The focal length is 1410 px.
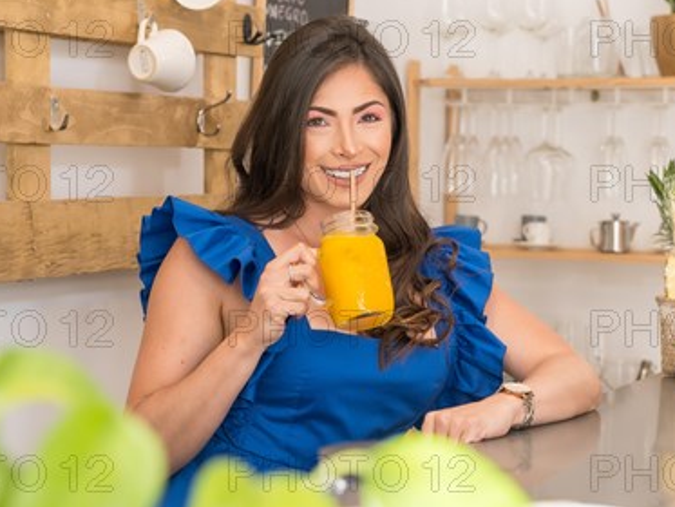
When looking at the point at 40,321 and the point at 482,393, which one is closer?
the point at 482,393

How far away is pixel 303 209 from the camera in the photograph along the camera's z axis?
2403 mm

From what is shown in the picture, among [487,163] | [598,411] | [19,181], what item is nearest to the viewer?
[598,411]

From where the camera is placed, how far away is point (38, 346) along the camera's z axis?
9.62ft

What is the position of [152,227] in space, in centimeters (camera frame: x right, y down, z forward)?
(-31, -4, 237)

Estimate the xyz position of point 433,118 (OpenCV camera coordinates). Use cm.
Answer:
(28, -40, 415)

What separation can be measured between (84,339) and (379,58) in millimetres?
1034

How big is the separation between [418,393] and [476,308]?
0.57ft

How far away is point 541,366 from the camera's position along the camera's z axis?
7.37 feet

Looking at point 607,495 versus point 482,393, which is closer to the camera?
point 607,495

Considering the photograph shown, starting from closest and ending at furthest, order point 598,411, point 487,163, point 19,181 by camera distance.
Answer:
point 598,411, point 19,181, point 487,163

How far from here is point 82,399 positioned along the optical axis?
49 cm

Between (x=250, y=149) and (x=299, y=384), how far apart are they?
0.47m

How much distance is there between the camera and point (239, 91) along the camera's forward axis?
351 centimetres

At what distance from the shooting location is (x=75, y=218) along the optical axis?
9.49 ft

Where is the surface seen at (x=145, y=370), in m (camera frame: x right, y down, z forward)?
(-0.30, 0.18, 2.20)

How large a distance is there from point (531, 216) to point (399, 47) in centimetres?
64

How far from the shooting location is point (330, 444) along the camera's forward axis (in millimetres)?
2295

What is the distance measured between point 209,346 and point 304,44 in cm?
53

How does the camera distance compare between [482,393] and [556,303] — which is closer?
[482,393]

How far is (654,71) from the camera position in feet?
12.2

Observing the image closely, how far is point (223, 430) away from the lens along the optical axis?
2.29m

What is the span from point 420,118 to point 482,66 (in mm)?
249
